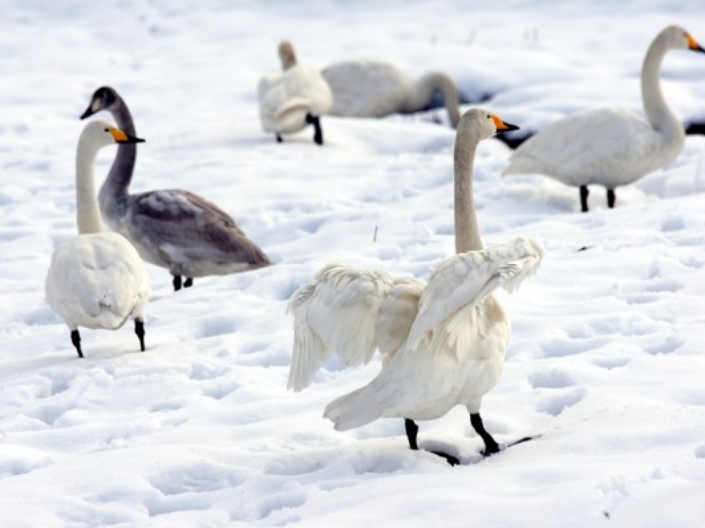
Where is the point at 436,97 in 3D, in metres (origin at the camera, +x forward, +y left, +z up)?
(30.62, -1.03, 2.05)

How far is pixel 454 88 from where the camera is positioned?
2880cm

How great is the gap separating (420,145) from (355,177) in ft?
10.7

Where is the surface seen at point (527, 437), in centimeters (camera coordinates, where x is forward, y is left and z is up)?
(950, -67, -66)

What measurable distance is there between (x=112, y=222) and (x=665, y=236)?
4.50 metres

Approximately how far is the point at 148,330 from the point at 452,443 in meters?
4.82

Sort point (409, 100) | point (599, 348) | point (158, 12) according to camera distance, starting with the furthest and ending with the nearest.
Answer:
point (158, 12) > point (409, 100) > point (599, 348)

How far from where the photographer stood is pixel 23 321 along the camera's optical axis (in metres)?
15.5

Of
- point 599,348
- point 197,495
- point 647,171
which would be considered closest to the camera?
point 197,495

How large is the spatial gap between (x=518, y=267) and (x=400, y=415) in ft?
3.12

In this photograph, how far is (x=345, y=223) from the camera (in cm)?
1803

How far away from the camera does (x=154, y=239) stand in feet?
55.2

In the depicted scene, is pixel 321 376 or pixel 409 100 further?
pixel 409 100

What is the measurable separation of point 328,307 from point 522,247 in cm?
81

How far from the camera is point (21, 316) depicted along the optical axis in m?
15.7

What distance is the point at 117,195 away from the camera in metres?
18.0

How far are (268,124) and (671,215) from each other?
355 inches

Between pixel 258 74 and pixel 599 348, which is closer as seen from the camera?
pixel 599 348

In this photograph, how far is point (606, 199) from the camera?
19.2 meters

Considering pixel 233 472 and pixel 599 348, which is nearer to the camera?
pixel 233 472

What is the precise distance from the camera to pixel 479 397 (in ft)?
30.0

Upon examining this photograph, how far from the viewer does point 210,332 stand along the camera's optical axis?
13863 millimetres

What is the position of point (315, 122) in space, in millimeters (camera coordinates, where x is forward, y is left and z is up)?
(24436, 364, 1386)
